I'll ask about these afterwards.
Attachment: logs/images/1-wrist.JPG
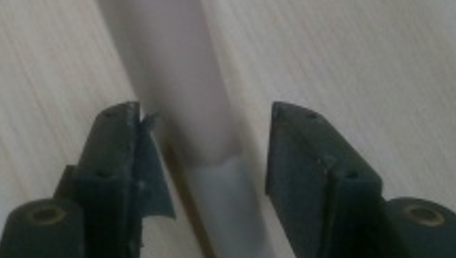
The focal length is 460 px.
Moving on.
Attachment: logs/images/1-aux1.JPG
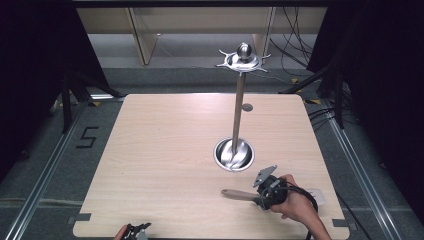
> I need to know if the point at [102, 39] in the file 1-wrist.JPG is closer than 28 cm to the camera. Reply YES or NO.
YES
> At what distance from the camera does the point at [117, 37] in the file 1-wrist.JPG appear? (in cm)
About 12.3 cm
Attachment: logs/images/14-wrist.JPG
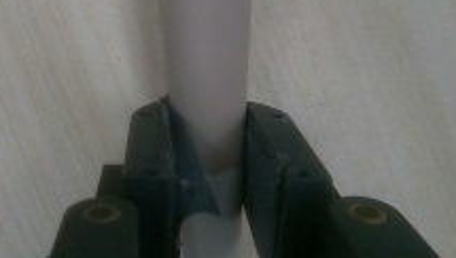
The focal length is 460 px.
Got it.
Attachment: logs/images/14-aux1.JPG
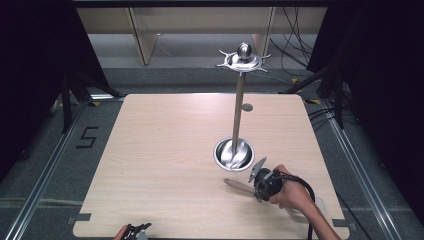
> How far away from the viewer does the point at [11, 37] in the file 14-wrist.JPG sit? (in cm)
About 11.5 cm
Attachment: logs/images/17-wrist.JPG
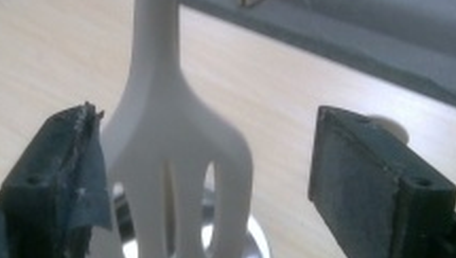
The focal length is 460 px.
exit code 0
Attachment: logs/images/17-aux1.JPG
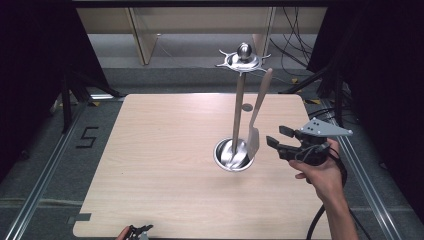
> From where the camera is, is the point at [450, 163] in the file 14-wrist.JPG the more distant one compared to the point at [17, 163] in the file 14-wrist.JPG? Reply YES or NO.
YES
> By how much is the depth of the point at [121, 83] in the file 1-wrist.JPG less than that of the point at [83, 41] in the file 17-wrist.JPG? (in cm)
42.4 cm
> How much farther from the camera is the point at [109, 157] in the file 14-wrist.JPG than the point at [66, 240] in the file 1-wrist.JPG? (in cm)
6.2 cm
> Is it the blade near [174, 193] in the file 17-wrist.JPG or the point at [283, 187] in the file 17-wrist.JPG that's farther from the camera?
The point at [283, 187] in the file 17-wrist.JPG
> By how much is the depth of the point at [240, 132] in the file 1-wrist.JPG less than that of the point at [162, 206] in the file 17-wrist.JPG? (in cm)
5.5 cm
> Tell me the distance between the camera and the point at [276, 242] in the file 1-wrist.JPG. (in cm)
About 11.8 cm
